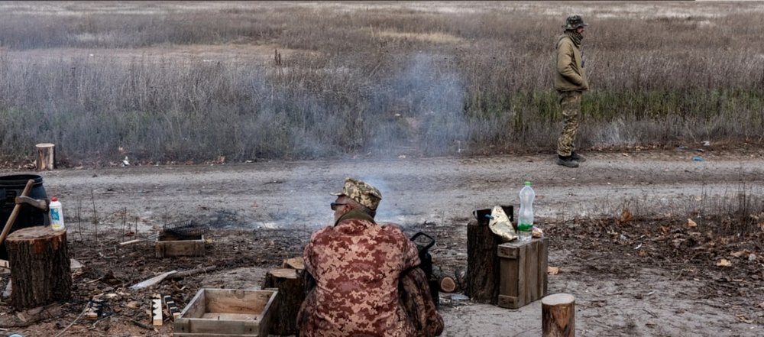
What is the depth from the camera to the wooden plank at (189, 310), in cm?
586.3
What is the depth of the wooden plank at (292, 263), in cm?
703.1
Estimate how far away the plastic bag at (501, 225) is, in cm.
702.0
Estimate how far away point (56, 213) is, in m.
7.016
